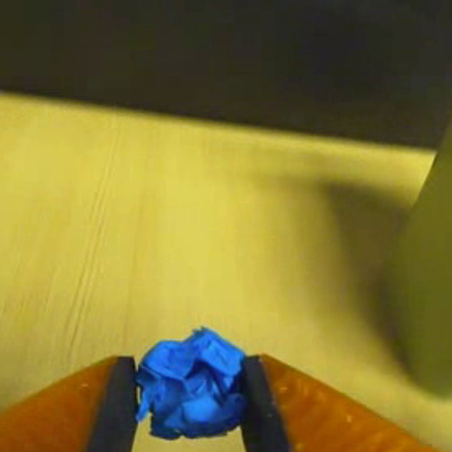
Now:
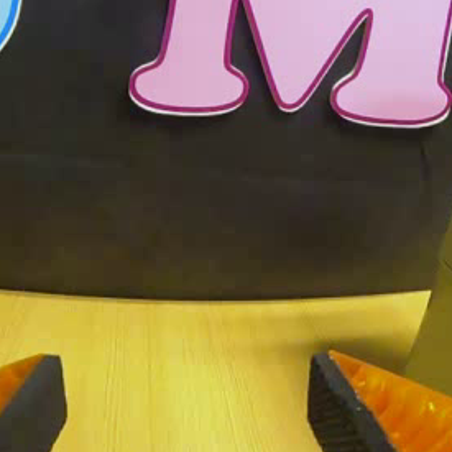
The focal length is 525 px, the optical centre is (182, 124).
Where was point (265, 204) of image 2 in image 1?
[287, 18]
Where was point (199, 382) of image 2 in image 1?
[196, 198]
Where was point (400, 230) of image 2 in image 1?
[422, 69]
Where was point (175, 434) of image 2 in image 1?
[162, 245]
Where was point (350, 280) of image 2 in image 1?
[365, 122]
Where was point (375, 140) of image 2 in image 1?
out of view
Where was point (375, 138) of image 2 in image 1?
out of view
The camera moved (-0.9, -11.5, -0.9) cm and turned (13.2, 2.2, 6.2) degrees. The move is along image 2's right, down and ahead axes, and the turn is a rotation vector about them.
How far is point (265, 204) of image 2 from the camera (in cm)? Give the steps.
Same point in image 1: (287, 18)
Lens distortion: too large to triangulate
Depth by eye ≈ 58.9 cm
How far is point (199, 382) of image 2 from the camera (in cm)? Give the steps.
Same point in image 1: (196, 198)
Lens distortion: too large to triangulate
Depth by eye ≈ 51.7 cm
